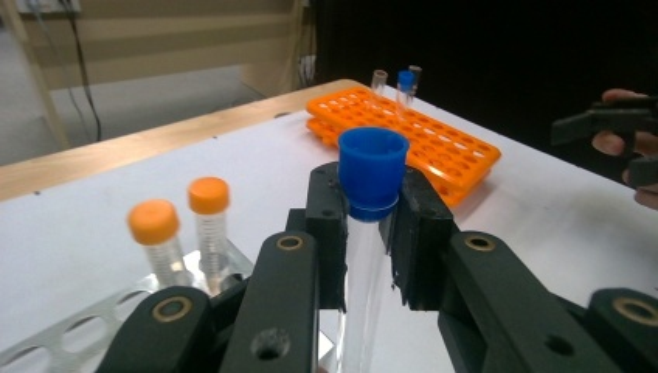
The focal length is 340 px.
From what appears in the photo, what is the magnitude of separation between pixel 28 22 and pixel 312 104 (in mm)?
1276

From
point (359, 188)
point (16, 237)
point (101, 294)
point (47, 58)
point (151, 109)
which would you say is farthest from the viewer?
point (151, 109)

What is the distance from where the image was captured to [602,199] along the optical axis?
452 mm

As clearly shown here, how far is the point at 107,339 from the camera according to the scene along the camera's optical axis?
161 mm

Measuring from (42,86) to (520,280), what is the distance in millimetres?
1676

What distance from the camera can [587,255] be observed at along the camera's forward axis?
36.3 cm

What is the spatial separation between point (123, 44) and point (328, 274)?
5.318ft

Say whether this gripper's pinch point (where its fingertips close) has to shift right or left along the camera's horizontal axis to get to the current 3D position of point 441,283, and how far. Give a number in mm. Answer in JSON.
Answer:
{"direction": "right", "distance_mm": 18}

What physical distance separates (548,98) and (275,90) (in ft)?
4.869

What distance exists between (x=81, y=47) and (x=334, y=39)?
0.997m

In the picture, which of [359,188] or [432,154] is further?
[432,154]

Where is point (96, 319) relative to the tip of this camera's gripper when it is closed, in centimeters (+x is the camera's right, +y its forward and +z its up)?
(-12.9, 6.0, -6.6)

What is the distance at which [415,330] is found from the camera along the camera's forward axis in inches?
10.58

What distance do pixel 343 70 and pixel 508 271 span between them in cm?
157.2

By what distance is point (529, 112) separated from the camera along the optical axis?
1034 millimetres

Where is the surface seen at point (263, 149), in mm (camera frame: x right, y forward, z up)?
(-88, 450, 49)

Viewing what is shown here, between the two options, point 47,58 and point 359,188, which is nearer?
point 359,188

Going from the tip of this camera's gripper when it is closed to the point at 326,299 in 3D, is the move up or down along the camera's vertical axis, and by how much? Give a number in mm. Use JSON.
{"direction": "down", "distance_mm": 26}

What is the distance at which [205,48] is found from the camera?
1.586 meters

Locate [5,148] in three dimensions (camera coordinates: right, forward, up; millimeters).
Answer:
(-1452, 1502, 171)

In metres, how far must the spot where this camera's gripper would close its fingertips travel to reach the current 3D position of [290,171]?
0.313

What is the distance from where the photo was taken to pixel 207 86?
2.203m

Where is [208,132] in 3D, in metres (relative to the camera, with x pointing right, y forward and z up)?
(-0.181, 0.507, 0.081)

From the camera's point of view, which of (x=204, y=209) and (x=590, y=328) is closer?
(x=590, y=328)

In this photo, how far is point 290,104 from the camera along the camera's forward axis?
24.54 inches

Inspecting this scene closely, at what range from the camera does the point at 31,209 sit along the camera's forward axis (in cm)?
31.8

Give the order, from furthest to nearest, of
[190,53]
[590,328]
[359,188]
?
[190,53] > [359,188] > [590,328]
